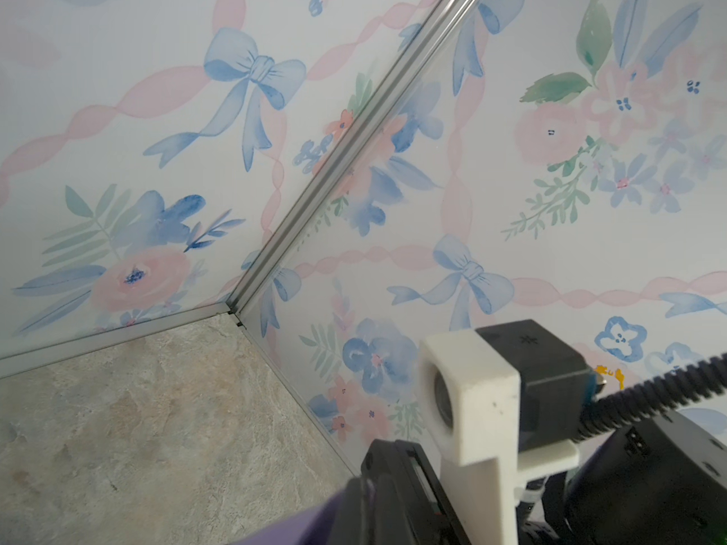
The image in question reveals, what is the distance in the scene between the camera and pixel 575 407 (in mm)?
113

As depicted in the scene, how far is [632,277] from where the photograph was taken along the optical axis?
0.523 metres

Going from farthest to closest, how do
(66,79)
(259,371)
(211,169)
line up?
1. (259,371)
2. (211,169)
3. (66,79)

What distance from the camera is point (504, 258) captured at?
0.589 metres

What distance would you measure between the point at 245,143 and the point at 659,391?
484mm

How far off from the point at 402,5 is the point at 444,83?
126 millimetres

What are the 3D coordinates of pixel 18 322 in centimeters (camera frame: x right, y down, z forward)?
(-38.0, 5.2, 42.0)

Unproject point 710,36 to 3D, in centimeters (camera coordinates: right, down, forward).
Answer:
(43.1, -27.4, 46.8)

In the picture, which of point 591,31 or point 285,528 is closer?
point 285,528

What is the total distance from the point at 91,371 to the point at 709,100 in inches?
33.00

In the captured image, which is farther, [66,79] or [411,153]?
[411,153]

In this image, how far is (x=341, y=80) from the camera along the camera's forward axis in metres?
0.538

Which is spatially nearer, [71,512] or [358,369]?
[71,512]

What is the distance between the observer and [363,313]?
69.4 centimetres

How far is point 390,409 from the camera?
27.24 inches

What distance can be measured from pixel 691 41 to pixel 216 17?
56.4cm

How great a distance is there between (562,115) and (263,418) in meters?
0.621

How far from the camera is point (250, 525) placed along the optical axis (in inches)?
18.47

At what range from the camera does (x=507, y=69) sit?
1.845ft

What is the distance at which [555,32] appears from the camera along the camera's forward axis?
534mm

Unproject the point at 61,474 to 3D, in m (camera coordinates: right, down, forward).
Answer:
(-0.306, 0.191, 0.381)

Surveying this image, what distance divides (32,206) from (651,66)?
719 millimetres

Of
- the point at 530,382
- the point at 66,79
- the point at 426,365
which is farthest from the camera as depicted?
the point at 66,79
